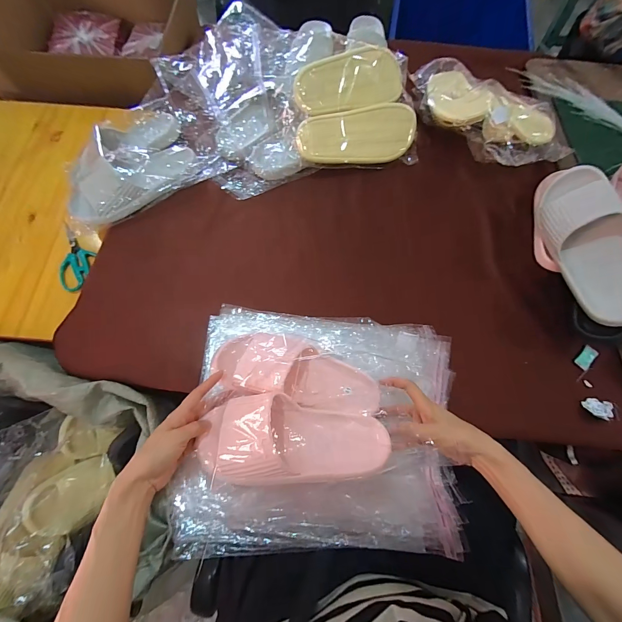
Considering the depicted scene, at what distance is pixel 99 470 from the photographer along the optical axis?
516 millimetres

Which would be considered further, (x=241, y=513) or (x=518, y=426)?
(x=518, y=426)

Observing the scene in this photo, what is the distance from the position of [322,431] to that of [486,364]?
0.372 metres

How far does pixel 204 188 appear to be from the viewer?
63.4 centimetres

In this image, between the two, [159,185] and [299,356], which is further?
[159,185]

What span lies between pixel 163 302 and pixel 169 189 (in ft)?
0.761

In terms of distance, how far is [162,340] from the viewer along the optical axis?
21.35 inches

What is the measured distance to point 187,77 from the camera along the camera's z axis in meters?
0.700

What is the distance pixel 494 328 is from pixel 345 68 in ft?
1.930

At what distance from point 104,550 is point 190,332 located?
30.7 centimetres

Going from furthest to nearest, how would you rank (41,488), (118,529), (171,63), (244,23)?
(244,23), (171,63), (41,488), (118,529)

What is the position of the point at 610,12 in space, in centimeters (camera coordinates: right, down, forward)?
(78.8, -78.5, 81.0)

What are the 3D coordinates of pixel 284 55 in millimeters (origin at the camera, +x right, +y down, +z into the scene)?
(-53, -516, 620)

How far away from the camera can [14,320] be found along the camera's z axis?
1.948 ft

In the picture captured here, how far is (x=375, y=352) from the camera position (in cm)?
52.0

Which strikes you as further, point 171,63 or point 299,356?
point 171,63

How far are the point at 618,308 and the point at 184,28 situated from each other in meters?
1.136

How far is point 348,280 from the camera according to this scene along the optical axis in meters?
0.618

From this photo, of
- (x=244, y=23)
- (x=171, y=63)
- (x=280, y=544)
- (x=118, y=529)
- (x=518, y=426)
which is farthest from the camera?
(x=244, y=23)

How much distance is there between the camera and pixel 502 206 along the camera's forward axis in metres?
0.643

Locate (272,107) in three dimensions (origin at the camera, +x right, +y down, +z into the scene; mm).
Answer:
(-78, -411, 622)

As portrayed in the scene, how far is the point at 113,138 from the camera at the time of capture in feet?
2.122

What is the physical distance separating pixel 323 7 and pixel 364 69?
86.3cm
